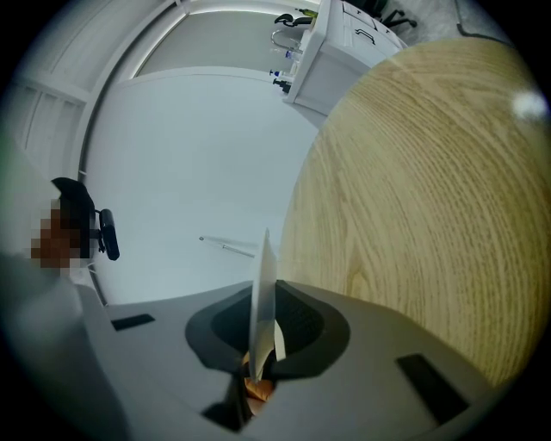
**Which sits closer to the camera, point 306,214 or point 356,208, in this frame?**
That's point 356,208.

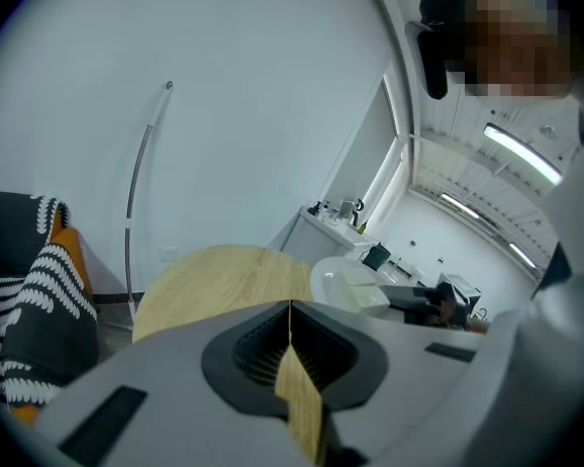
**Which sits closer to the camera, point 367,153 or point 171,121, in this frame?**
That's point 171,121.

